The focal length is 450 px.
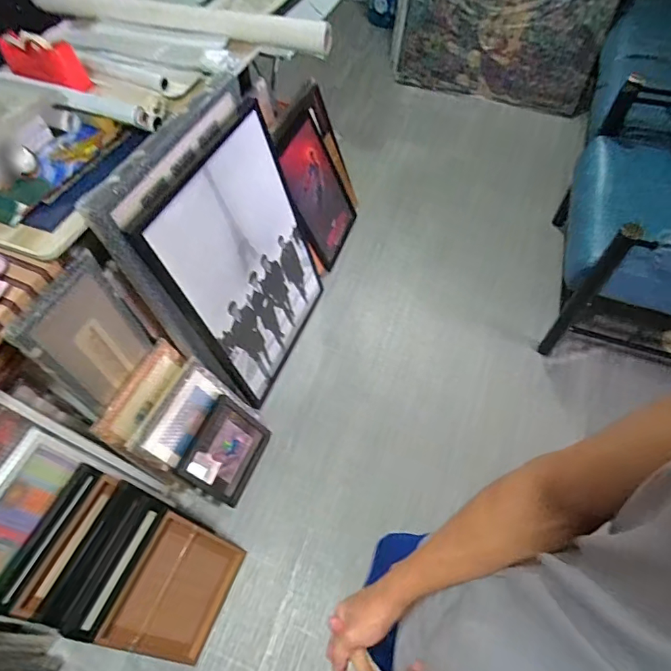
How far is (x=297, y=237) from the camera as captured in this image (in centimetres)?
157.4

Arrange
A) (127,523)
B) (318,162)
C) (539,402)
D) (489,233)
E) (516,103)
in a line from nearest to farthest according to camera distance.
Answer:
1. (127,523)
2. (539,402)
3. (318,162)
4. (489,233)
5. (516,103)

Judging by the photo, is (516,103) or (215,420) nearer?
(215,420)

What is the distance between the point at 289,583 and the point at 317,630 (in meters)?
0.132

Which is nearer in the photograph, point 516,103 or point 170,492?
point 170,492

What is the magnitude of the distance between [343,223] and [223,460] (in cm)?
109.0

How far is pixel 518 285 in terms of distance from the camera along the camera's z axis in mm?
2132

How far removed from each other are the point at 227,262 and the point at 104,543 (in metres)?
0.739

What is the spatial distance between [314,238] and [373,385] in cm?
60.6

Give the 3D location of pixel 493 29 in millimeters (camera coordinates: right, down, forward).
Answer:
(821, -1585, 2355)

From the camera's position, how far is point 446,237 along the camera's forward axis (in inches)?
85.62

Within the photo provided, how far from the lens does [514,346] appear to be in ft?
5.475

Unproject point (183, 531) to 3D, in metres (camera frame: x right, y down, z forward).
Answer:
(-0.374, 0.481, 1.115)

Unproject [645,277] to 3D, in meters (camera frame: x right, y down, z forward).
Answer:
(0.846, -0.159, 1.241)

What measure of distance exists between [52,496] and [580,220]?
159.8 cm

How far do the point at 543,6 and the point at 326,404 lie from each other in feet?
7.257

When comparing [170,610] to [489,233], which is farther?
[489,233]

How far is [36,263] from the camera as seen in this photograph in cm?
88.6

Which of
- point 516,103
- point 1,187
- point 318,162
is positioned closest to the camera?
point 1,187

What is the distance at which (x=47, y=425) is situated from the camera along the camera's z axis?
101.8 cm

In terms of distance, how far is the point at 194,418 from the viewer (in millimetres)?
1287

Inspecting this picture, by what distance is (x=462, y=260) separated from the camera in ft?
7.116

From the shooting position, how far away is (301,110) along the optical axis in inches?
65.94
